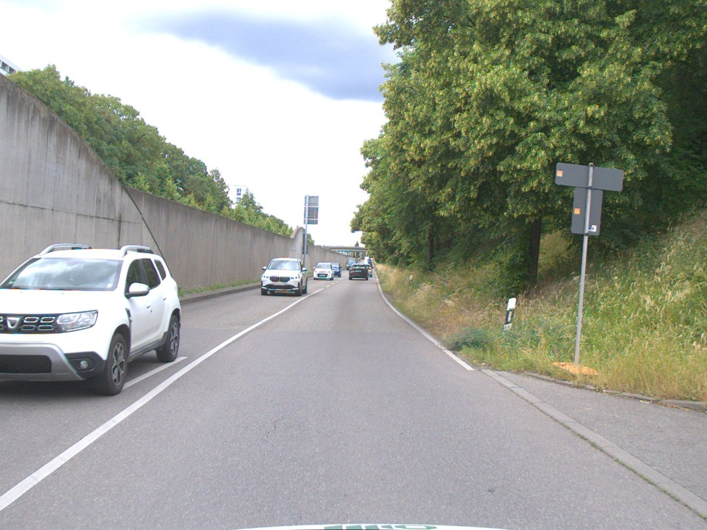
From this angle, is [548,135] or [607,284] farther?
[548,135]

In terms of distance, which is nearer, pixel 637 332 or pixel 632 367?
pixel 632 367

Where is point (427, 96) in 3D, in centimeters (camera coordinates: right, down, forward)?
(194, -424, 1879)

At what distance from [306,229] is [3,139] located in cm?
6002

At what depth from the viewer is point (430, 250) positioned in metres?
38.3

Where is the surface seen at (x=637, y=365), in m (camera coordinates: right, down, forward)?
(3.73, 1.25, 9.42)

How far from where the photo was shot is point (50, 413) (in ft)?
22.8

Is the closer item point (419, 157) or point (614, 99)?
point (614, 99)

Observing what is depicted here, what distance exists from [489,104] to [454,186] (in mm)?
2618

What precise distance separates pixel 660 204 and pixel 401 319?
8.07m

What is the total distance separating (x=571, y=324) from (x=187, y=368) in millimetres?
6689

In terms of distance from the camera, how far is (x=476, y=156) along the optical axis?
15.2 meters

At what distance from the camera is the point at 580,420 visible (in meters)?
7.13

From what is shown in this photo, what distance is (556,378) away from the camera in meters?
9.93

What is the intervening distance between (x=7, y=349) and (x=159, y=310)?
2.10 meters

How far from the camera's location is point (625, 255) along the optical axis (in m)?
16.9

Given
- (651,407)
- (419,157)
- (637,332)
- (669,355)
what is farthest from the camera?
(419,157)

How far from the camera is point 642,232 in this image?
56.0ft

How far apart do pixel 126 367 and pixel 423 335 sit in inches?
319

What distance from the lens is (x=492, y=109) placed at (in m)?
14.7

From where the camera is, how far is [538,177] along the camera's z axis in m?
14.2

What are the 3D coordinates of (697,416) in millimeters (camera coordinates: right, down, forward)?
(3683, 1545, 7690)

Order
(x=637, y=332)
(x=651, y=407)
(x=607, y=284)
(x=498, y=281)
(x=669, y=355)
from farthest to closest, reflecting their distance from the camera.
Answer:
(x=498, y=281) > (x=607, y=284) > (x=637, y=332) > (x=669, y=355) > (x=651, y=407)
